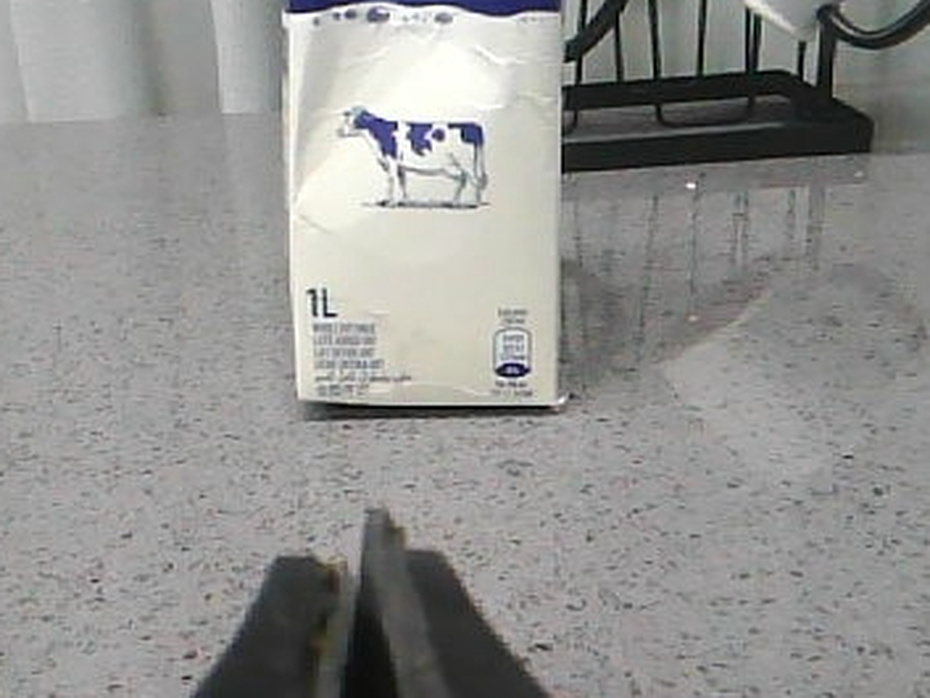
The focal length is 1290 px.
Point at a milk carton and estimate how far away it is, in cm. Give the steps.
Pixel: (420, 22)
Endpoints: (285, 88), (559, 88)
Span in pixels = 559 - 285 = 274 px
True span: about 7.0 cm
Depth = focal length * true span / span in pixels = 1290 * 7.0 / 274 = 33.0 cm
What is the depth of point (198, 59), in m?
0.785
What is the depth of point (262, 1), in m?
0.756
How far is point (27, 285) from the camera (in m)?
0.507
